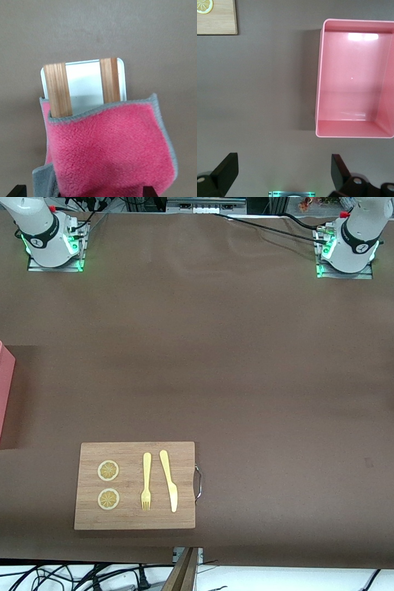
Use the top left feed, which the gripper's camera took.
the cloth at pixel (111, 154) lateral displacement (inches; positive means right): 0.8
